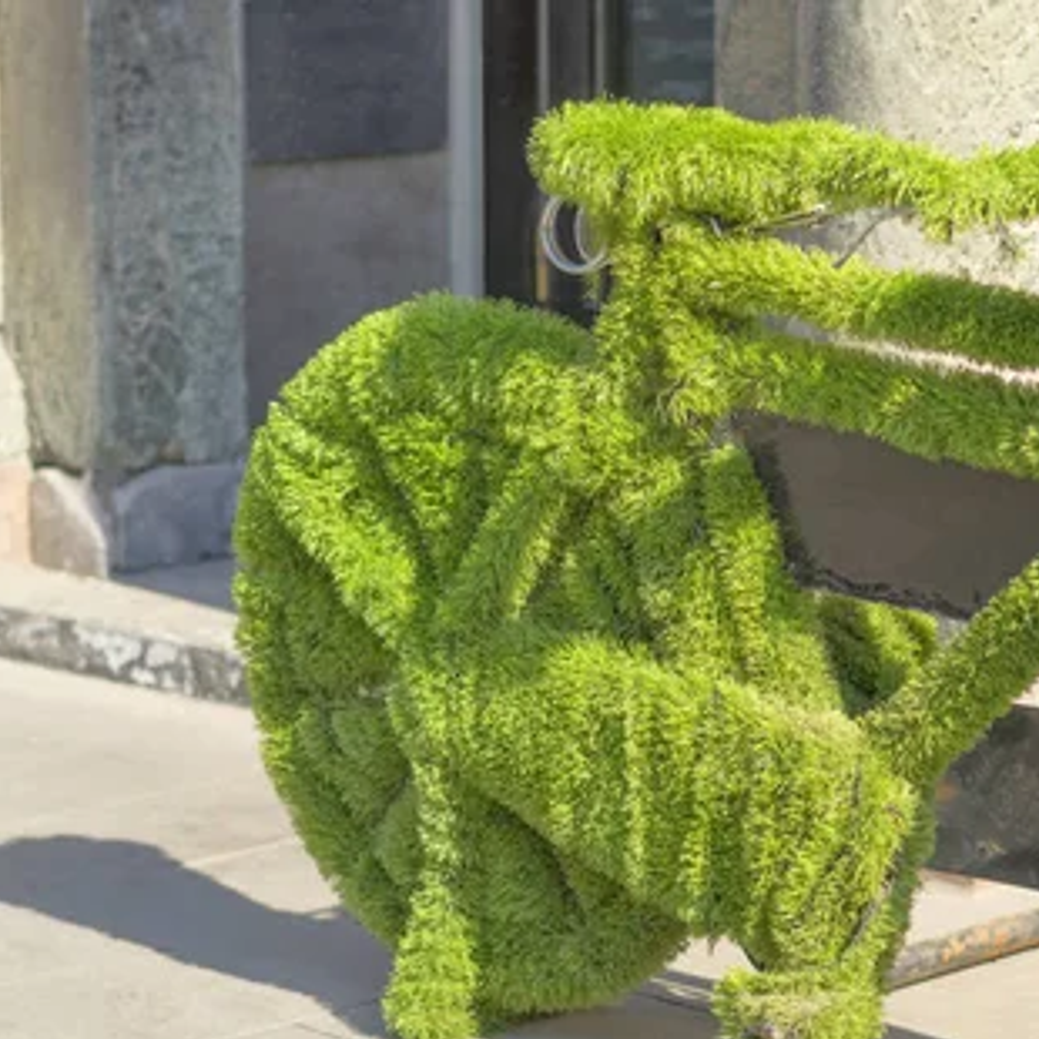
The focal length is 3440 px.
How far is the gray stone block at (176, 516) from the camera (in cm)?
889.8
